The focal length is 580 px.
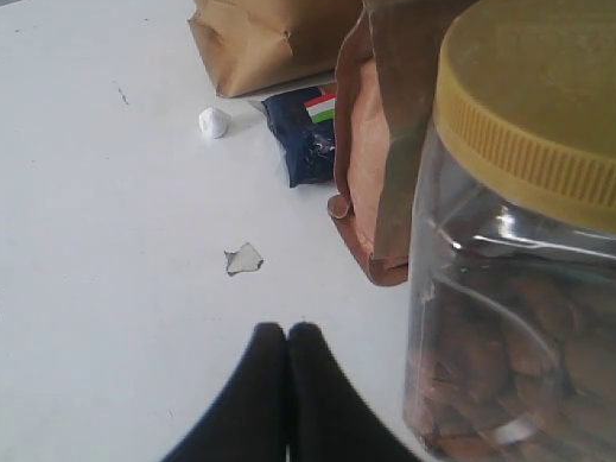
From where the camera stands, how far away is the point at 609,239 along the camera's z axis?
12.6 centimetres

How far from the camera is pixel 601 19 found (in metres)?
0.145

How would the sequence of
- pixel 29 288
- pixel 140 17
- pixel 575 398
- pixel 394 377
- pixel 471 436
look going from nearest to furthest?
pixel 575 398 < pixel 471 436 < pixel 394 377 < pixel 29 288 < pixel 140 17

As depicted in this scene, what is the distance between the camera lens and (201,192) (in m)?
0.355

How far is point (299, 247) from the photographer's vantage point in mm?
316

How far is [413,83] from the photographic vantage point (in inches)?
7.90

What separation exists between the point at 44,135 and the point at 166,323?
21.3cm

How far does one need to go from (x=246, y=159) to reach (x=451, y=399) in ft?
0.727

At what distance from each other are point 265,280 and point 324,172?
0.079 metres

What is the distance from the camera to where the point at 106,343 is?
0.281 meters

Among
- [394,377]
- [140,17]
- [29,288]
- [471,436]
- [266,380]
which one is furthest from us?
[140,17]

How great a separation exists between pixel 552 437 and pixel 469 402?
0.025 metres

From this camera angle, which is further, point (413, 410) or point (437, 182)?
point (413, 410)

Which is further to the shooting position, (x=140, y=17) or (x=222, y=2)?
(x=140, y=17)

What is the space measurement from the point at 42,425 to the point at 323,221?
17.0cm

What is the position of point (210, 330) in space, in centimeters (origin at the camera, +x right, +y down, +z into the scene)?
(-4.7, 4.8, 28.1)

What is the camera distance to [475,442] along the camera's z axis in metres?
0.209

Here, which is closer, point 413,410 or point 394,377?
point 413,410

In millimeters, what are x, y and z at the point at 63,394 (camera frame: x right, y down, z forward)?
(-110, 74, 262)

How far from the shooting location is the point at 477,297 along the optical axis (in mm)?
157

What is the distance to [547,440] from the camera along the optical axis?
0.186 meters

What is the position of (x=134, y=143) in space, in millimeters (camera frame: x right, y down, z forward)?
(-121, -61, 400)

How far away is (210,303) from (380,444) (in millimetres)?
224
